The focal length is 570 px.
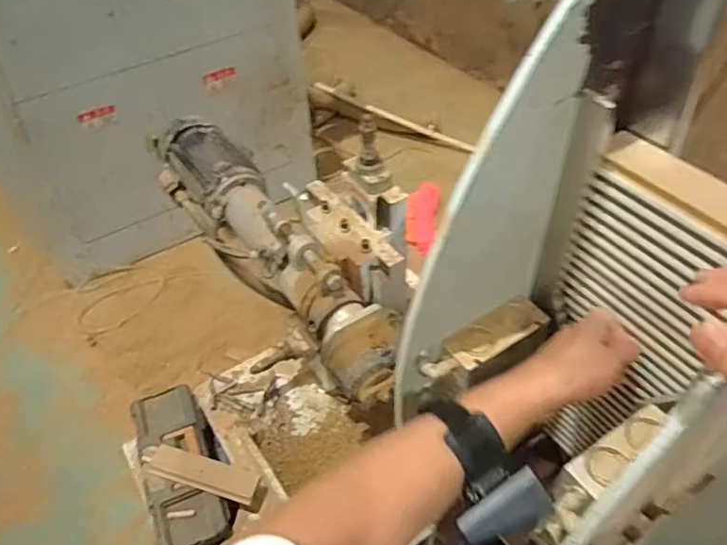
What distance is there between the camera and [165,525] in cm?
81.3

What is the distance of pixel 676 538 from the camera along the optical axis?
0.72m

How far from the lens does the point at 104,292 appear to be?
192.1cm

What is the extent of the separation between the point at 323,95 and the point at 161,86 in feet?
2.85

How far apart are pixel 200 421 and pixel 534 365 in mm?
677

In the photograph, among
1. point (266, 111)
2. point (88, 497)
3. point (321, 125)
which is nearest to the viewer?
point (88, 497)

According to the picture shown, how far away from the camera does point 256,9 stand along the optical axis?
173.5 centimetres

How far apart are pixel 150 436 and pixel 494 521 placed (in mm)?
673

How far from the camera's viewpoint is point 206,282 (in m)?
1.96

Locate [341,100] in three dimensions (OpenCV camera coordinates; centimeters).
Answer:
(-9.3, -70.8, 237.0)

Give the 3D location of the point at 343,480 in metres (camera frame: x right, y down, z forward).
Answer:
(-0.013, 0.137, 0.375)

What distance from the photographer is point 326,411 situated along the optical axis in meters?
0.96

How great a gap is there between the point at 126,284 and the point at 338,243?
4.497 ft

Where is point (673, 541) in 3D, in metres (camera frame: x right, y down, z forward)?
(0.383, 0.334, 0.725)

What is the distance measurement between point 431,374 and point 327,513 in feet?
0.60

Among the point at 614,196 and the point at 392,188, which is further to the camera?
the point at 392,188

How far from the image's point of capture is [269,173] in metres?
2.07

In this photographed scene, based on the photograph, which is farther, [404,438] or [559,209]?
[559,209]

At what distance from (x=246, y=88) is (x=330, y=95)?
2.017 ft

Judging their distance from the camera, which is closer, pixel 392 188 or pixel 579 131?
pixel 579 131

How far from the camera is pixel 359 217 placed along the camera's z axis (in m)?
0.84

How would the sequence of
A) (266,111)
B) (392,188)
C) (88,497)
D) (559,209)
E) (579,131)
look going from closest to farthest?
(579,131)
(559,209)
(392,188)
(88,497)
(266,111)

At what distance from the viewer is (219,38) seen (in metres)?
1.73
